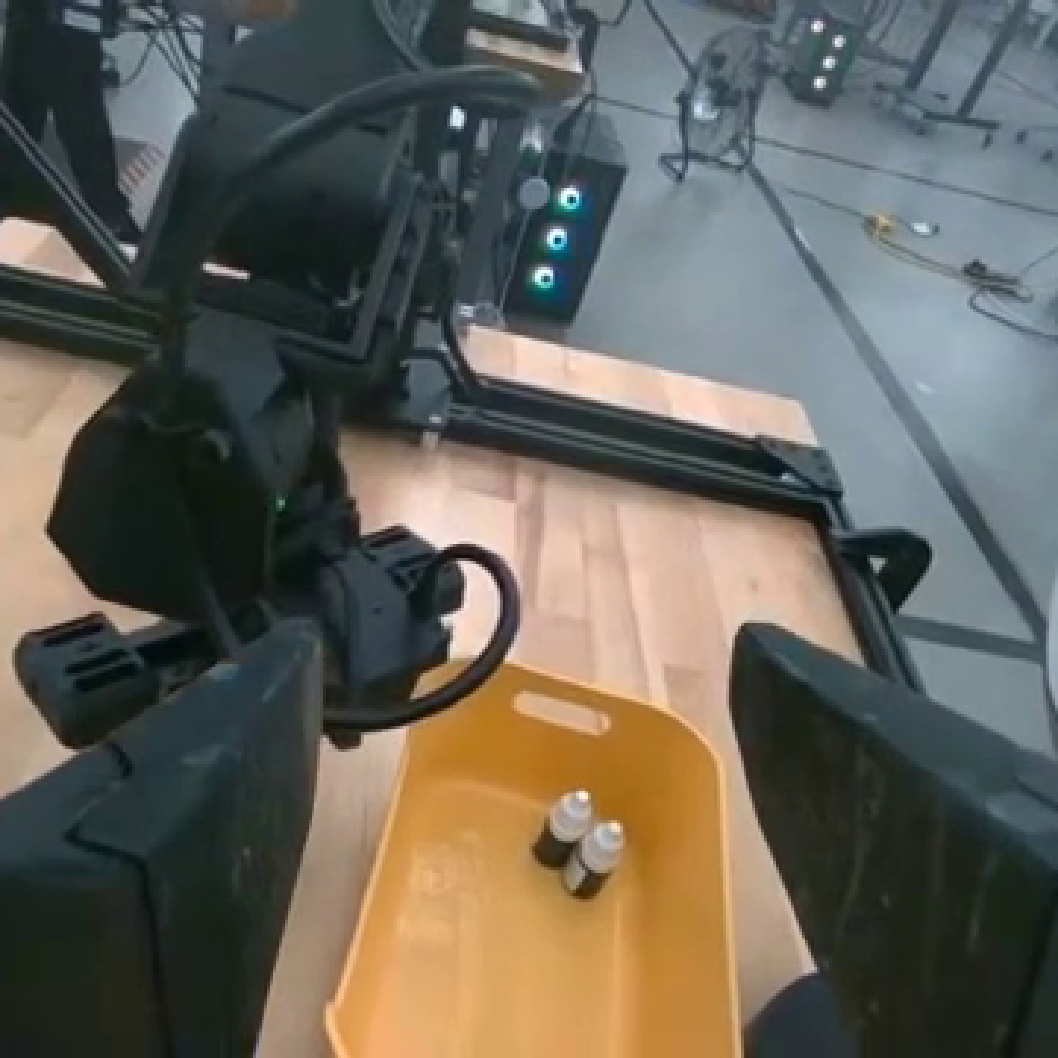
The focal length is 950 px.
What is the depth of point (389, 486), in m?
0.67
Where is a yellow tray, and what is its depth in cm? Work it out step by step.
Position in the image: (498, 968)
Edge pixels: (377, 861), (727, 861)
Apparent span = 727 - 377 = 350 px
Real span: about 15.5 cm
Distance = focal length * real span / apparent span = 950 * 15.5 / 350 = 42.1 cm
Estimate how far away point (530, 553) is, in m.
0.65
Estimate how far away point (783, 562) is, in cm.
70.6
